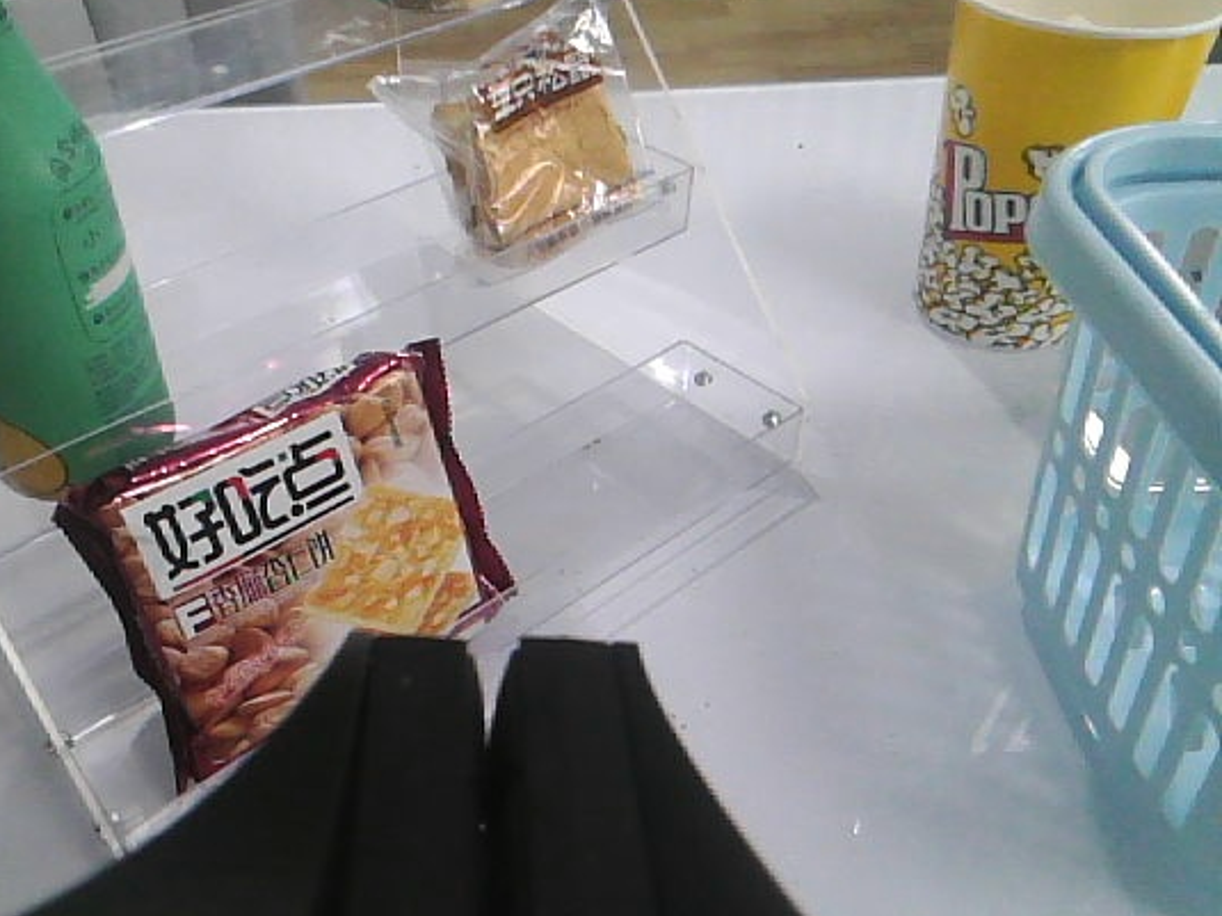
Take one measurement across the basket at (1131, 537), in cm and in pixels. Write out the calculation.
Real size ≈ 24.2 cm
Edge pixels: (1119, 129), (1119, 841)
Size in pixels = 841 - 129 = 712 px
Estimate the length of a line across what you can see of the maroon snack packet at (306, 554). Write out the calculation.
Real size ≈ 13.7 cm
Edge pixels: (126, 641), (468, 478)
Size in pixels = √((468 - 126)² + (641 - 478)²) = 379 px
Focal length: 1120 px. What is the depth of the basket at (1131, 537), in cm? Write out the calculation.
Distance from the camera = focal length × real size / size in pixels = 1120 × 24.2 / 712 = 38.1 cm
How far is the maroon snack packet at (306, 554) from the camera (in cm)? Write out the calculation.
Distance from the camera = focal length × real size / size in pixels = 1120 × 13.7 / 379 = 40.5 cm
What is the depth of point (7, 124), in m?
0.318
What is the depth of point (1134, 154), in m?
0.375
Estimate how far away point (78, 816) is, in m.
0.413
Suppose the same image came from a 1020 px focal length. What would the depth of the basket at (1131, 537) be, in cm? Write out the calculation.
Distance from the camera = focal length × real size / size in pixels = 1020 × 24.2 / 712 = 34.7 cm
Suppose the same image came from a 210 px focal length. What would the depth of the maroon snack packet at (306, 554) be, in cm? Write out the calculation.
Distance from the camera = focal length × real size / size in pixels = 210 × 13.7 / 379 = 7.6 cm
